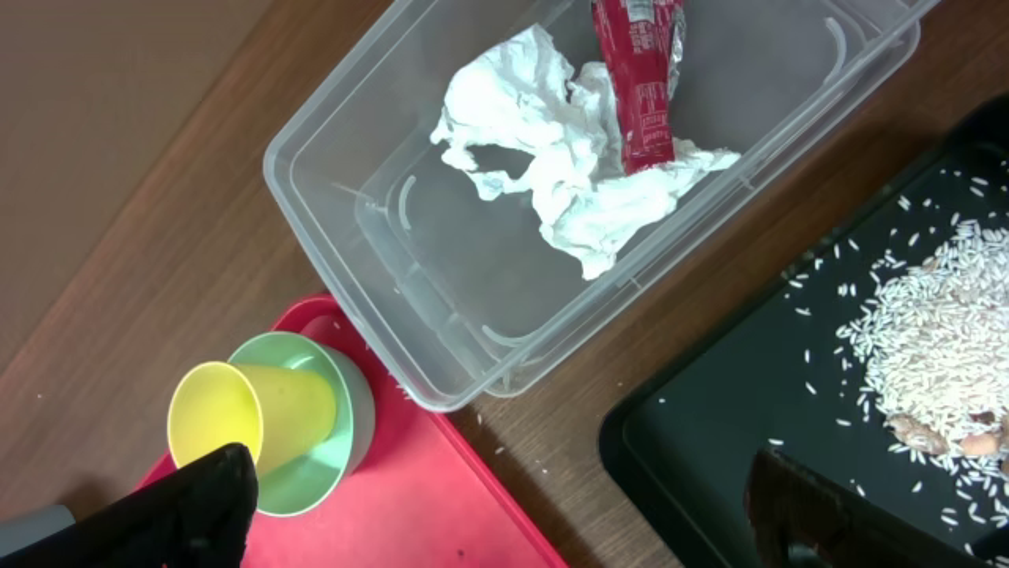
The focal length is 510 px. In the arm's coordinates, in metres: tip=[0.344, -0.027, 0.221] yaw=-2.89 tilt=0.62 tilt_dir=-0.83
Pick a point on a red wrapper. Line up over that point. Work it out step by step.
Red wrapper: pixel (639, 24)
Where the gripper would land: (620, 382)
Gap right in the picture ≈ 0.018 m
Gap up in the picture ≈ 0.209 m
Picture right, in the arm's axes = (cos(yaw), sin(yaw)) = (cos(-2.89), sin(-2.89)) = (-0.969, -0.249)
Picture up, in the arm's axes = (-sin(yaw), cos(yaw)) = (0.249, -0.969)
Move = gap right · picture right + gap up · picture up = 0.018 · (-0.969, -0.249) + 0.209 · (0.249, -0.969) = (0.035, -0.207) m
Goal = tip + move = (0.344, -0.027) + (0.035, -0.207) = (0.379, -0.234) m
Distance to move = √(0.035² + (-0.207)²) = 0.210 m
Lined up already (within 0.02 m)? 0.210 ≥ 0.02, so no
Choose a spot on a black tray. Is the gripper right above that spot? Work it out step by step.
Black tray: pixel (691, 425)
Where the gripper would land: (620, 382)
Gap right in the picture ≈ 0.040 m
Gap up in the picture ≈ -0.023 m
Picture right, in the arm's axes = (cos(yaw), sin(yaw)) = (cos(-2.89), sin(-2.89)) = (-0.969, -0.249)
Picture up, in the arm's axes = (-sin(yaw), cos(yaw)) = (0.249, -0.969)
Move = gap right · picture right + gap up · picture up = 0.040 · (-0.969, -0.249) + (-0.023) · (0.249, -0.969) = (-0.044, 0.012) m
Goal = tip + move = (0.344, -0.027) + (-0.044, 0.012) = (0.300, -0.015) m
Distance to move = √((-0.044)² + 0.012²) = 0.046 m
Lined up (within 0.02 m)? 0.046 ≥ 0.02, so no
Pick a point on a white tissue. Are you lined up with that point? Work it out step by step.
White tissue: pixel (516, 108)
Where the gripper would land: (620, 382)
Gap right in the picture ≈ -0.048 m
Gap up in the picture ≈ 0.154 m
Picture right, in the arm's axes = (cos(yaw), sin(yaw)) = (cos(-2.89), sin(-2.89)) = (-0.969, -0.249)
Picture up, in the arm's axes = (-sin(yaw), cos(yaw)) = (0.249, -0.969)
Move = gap right · picture right + gap up · picture up = -0.048 · (-0.969, -0.249) + 0.154 · (0.249, -0.969) = (0.085, -0.137) m
Goal = tip + move = (0.344, -0.027) + (0.085, -0.137) = (0.429, -0.164) m
Distance to move = √(0.085² + (-0.137)²) = 0.161 m
Lined up (within 0.02 m)? 0.161 ≥ 0.02, so no
